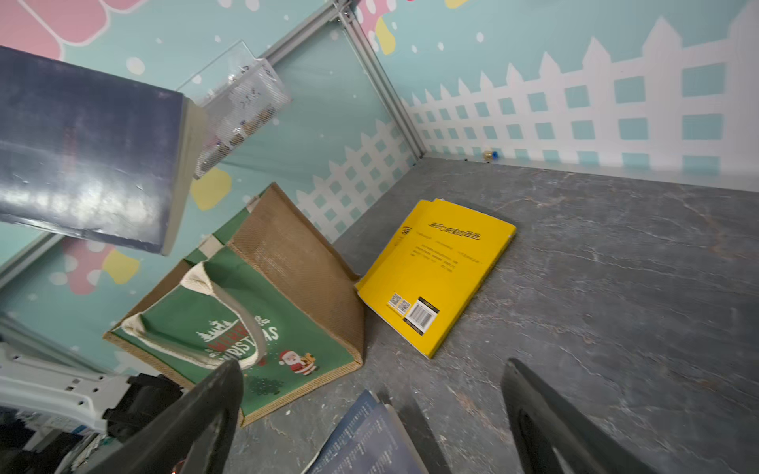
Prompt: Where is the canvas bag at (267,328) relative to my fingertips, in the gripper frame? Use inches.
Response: left 5.7, down 7.3, forward 8.0

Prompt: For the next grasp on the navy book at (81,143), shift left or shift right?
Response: left

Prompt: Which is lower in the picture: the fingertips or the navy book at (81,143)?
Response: The fingertips.

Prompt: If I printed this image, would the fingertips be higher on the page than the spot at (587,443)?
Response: Yes.

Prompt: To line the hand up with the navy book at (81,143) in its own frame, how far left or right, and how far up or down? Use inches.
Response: left 9.7, up 1.9

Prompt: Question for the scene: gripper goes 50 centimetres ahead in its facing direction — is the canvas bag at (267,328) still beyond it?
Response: No.

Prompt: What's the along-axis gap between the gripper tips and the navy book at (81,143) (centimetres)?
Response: 16.4

